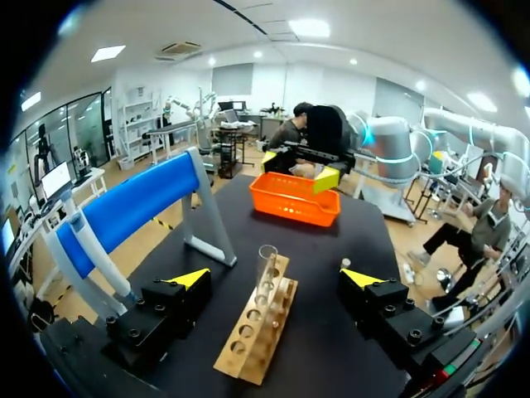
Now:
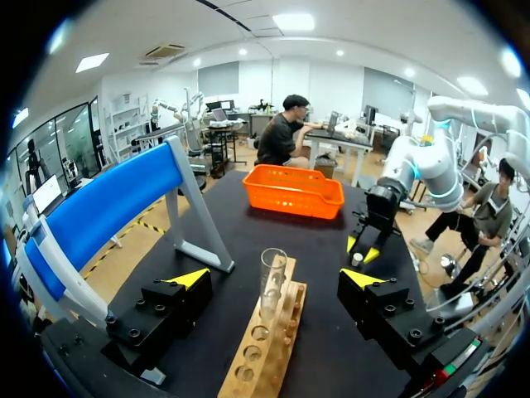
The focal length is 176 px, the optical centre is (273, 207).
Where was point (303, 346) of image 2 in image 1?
[290, 335]
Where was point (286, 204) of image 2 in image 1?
[287, 210]
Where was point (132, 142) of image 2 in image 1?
[143, 135]
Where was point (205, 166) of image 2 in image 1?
[214, 165]
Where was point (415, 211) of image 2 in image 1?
[415, 224]
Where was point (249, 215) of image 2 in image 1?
[253, 217]
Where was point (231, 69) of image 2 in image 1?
[245, 70]
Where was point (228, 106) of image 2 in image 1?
[239, 107]
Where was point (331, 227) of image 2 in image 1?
[328, 234]
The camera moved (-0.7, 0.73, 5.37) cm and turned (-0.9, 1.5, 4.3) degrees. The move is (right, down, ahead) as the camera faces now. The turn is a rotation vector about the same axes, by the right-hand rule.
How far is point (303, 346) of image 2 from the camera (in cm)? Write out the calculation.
Same point in image 1: (290, 335)
Lens distortion: too large to triangulate
Depth by eye ≈ 22.3 cm
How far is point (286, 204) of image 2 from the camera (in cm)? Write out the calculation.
Same point in image 1: (287, 210)
Lens distortion: small
Corrected for the turn = (287, 210) rotated by (0.9, -1.5, -4.3) degrees = (282, 206)
Disparity in x = 282 − 286 = -4 px, too small to triangulate
Depth by eye ≈ 50.3 cm
